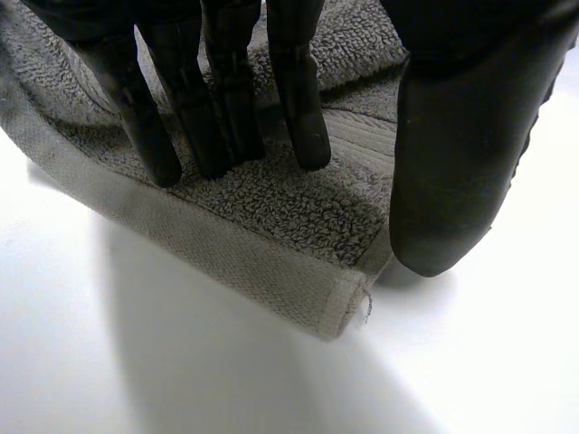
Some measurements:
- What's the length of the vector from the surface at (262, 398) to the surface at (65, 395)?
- Best guess: 79mm.
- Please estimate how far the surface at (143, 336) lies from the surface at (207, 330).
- 28mm
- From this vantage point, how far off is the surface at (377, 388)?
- Approximately 131mm.
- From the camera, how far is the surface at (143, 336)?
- The camera is 150mm from the surface at (143, 336).
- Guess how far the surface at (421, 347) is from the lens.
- Roughly 137mm from the viewpoint.
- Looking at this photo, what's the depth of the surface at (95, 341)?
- About 151mm from the camera.
